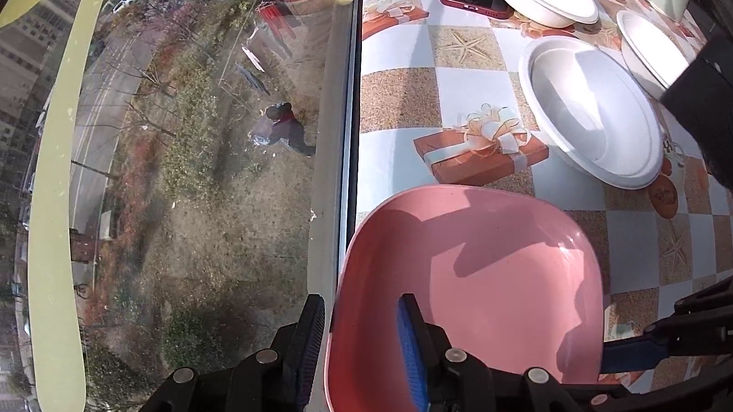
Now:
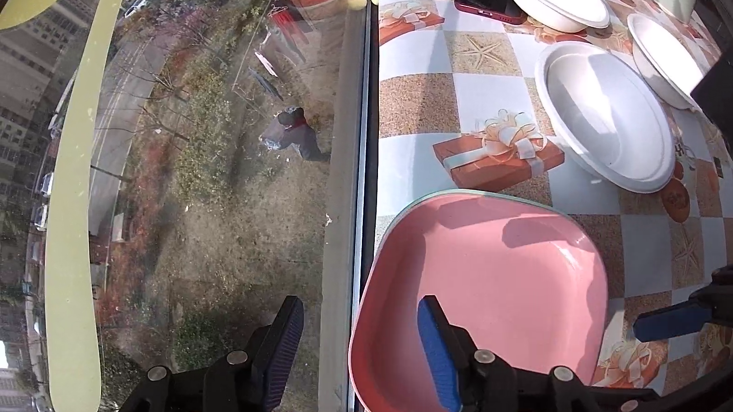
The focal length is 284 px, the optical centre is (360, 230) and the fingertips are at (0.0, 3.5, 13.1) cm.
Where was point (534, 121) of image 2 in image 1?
[517, 115]
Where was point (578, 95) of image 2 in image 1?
[564, 90]
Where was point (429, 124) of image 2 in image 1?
[410, 118]
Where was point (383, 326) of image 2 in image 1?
[364, 325]
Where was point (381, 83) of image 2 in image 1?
[363, 78]
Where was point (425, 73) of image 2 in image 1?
[408, 67]
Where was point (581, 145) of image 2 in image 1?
[565, 141]
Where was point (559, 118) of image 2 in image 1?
[543, 113]
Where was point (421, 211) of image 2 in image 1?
[396, 206]
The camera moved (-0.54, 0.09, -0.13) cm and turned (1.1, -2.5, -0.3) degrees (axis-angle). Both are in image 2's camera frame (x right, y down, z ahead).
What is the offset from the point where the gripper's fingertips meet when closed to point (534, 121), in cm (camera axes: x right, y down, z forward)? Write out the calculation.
Same point in image 1: (517, 115)
Lens distortion: too large to triangulate
Estimated depth ≈ 18.1 cm
Right of the camera ≈ 13.7 cm
Down from the camera ≈ -8.6 cm
From the fingertips = (right, down, depth) - fingertips = (13.7, -8.6, 18.1) - (0.0, 3.5, 13.1) = (13.7, -12.1, 5.0) cm
Between the fingers? no
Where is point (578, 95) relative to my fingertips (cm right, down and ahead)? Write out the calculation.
Same point in image 1: (564, 90)
Lens distortion: too large to triangulate
Estimated depth ≈ 17.1 cm
Right of the camera ≈ 19.1 cm
Down from the camera ≈ -11.8 cm
From the fingertips = (right, down, depth) - fingertips = (19.1, -11.8, 17.1) - (0.0, 3.5, 13.1) = (19.1, -15.3, 4.0) cm
Between the fingers? no
